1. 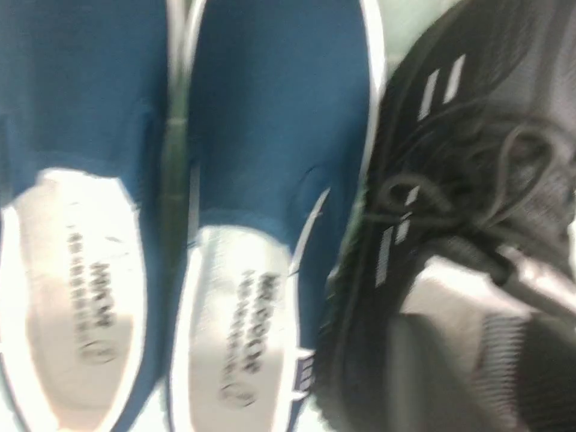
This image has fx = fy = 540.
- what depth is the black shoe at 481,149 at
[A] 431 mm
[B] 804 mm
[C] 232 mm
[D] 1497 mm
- C
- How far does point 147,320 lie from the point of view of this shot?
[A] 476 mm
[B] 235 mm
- B
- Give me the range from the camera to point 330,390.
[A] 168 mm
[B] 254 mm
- B
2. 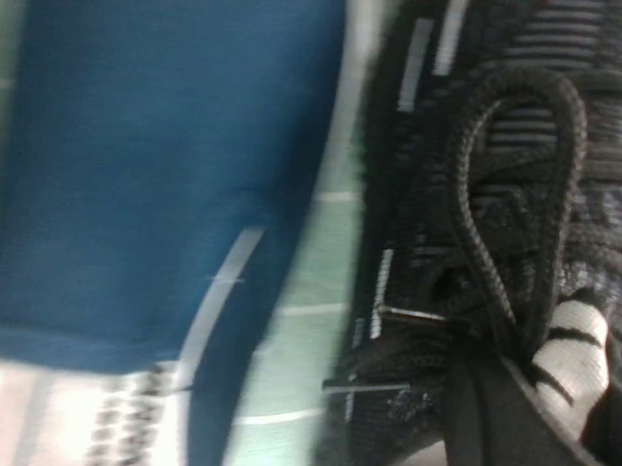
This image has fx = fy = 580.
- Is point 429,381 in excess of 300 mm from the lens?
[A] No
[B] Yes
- A
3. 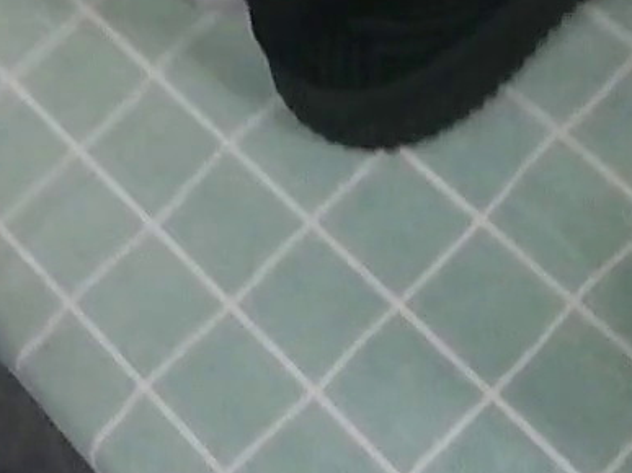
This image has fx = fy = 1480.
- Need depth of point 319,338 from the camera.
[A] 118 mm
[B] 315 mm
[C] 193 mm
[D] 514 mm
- D
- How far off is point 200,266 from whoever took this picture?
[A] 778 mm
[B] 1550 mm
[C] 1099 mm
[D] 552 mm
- D
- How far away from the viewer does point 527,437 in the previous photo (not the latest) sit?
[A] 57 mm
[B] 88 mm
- B
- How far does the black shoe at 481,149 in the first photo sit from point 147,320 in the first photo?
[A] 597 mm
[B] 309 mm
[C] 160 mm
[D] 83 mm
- C
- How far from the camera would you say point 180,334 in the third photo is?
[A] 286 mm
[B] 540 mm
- B
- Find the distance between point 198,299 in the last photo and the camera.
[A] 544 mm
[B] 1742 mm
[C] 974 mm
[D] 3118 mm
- A
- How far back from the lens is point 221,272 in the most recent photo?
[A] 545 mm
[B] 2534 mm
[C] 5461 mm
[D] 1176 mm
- A
